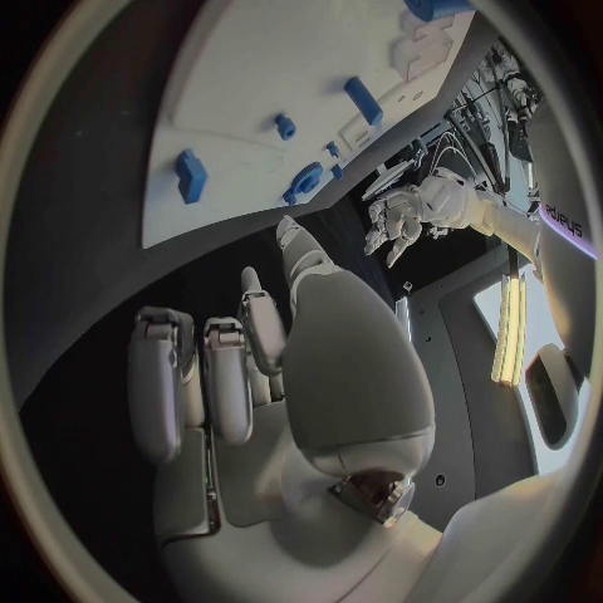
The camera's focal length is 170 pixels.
In the comparison between the spot at (449, 334) and the spot at (287, 152), the closer to the camera is the spot at (287, 152).
The camera is separated from the spot at (407, 317) by 2352 mm.
The depth of the spot at (290, 153) is 182 mm.
Along the camera's viewing axis, the spot at (210, 162) is 112 mm out.
The nearer to the camera, of the spot at (282, 147) and the spot at (427, 347), is the spot at (282, 147).
